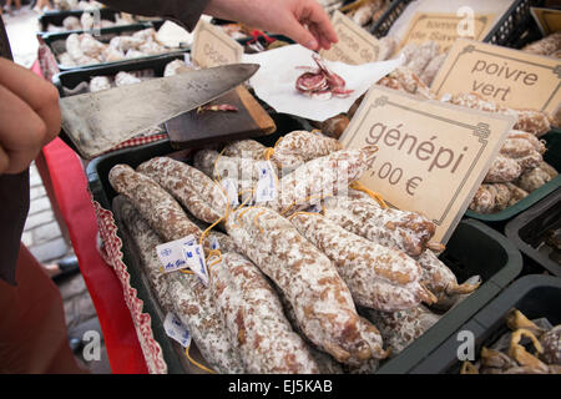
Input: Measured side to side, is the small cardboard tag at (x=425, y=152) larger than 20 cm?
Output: no
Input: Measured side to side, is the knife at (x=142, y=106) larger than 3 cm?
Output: yes
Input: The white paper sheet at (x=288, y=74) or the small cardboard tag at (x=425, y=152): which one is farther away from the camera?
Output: The white paper sheet.
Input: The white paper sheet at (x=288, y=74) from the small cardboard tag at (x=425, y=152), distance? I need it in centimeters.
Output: approx 29.4 cm
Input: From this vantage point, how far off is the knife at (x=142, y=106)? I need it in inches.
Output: The depth is 17.2 in.
